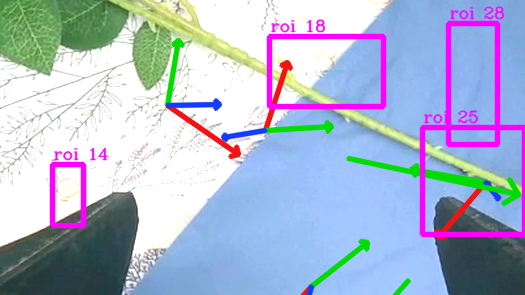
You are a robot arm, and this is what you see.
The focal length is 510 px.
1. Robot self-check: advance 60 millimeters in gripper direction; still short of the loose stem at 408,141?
yep
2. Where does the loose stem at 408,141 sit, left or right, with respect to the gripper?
right
